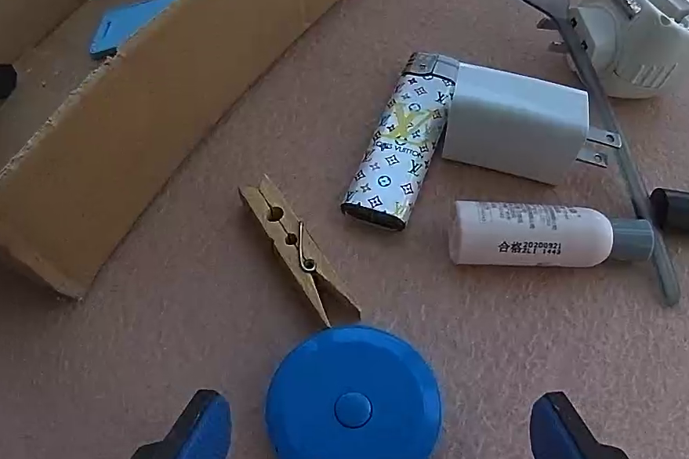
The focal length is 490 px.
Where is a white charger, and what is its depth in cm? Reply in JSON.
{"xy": [513, 121], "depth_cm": 14.7}
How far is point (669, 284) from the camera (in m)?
0.154
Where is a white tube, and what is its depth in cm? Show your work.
Pixel: (540, 235)
Edge pixels: (548, 267), (551, 204)
Apparent span = sqrt((551 - 548)^2 + (267 - 204)^2) = 63 px
True span: about 2.0 cm
Depth = focal length * true span / apparent span = 490 * 2.0 / 63 = 15.6 cm
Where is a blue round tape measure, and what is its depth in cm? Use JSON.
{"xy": [353, 411], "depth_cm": 12.8}
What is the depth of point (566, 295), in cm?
15.6
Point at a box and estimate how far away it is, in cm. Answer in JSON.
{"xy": [188, 39], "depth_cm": 13.4}
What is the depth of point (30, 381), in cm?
14.1
